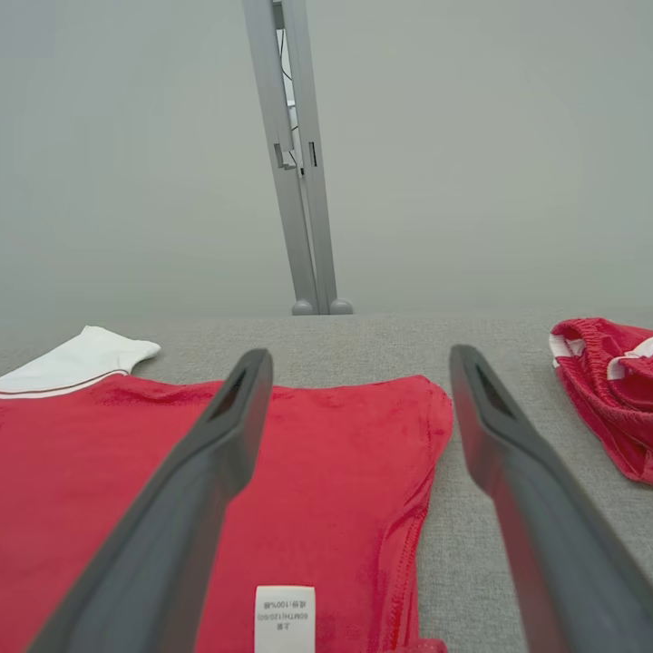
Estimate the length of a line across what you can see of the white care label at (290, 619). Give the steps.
Actual size ≈ 2.5 cm
Edges: (255, 619), (314, 619)
Size in pixels = 314 − 255 = 59 px
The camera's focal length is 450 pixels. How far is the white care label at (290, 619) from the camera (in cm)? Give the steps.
Depth = focal length × actual size / size in pixels = 450 × 2.5 / 59 = 19.1 cm
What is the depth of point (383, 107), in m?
0.62
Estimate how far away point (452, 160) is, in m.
0.64
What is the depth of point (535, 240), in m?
0.69
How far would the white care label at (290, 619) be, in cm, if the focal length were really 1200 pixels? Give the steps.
Depth = focal length × actual size / size in pixels = 1200 × 2.5 / 59 = 50.8 cm
